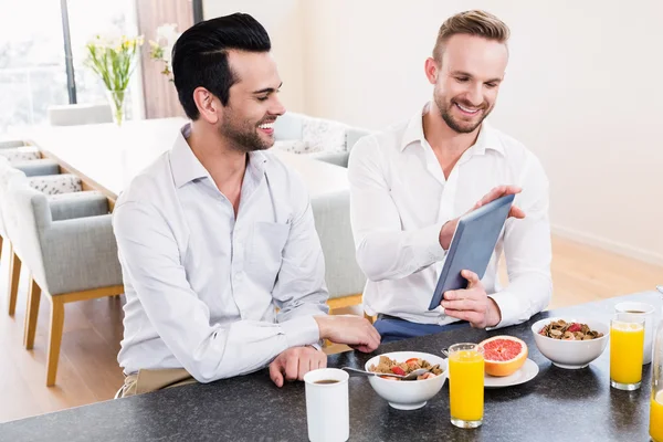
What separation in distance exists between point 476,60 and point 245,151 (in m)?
0.60

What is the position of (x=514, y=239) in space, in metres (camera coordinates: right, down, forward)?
(0.45, 0.04, 2.18)

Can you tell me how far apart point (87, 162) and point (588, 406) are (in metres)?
3.76

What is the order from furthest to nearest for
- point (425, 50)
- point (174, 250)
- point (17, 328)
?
1. point (425, 50)
2. point (17, 328)
3. point (174, 250)

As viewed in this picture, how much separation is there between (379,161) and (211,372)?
32.0 inches

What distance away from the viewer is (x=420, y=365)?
1.61 meters

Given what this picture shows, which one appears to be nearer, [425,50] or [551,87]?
[551,87]

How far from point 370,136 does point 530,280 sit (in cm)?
55

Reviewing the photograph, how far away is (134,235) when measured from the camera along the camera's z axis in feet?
5.97

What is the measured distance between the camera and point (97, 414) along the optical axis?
5.01 feet

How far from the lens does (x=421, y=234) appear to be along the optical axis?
6.73 ft

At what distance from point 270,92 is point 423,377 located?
30.1 inches

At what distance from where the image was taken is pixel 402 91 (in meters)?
7.14

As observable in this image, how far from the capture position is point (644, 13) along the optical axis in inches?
191

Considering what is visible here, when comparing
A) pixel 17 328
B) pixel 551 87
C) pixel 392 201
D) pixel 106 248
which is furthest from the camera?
pixel 551 87

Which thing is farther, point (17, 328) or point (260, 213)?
point (17, 328)

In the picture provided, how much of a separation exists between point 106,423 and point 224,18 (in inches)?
35.2

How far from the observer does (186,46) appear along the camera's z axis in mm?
1937

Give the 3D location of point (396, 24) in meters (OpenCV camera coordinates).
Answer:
(0.51, -1.56, 7.11)

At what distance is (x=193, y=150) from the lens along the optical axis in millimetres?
2006

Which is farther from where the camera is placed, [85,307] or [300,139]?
[300,139]

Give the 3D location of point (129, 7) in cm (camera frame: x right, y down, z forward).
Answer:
(-194, -206, 861)

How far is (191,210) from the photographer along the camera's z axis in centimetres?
192
